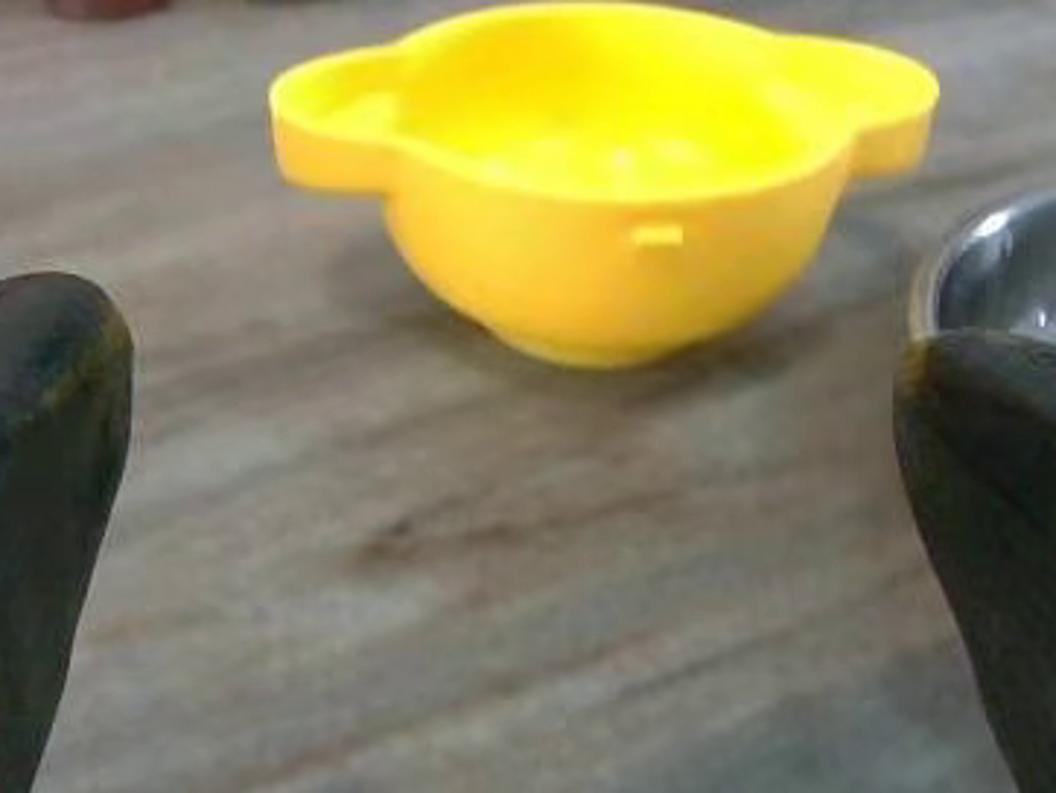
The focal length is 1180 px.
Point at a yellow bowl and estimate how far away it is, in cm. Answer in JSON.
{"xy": [590, 112], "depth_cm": 30.0}
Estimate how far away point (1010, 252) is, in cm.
26.0
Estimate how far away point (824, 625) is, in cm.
20.1
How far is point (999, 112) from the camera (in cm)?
37.9
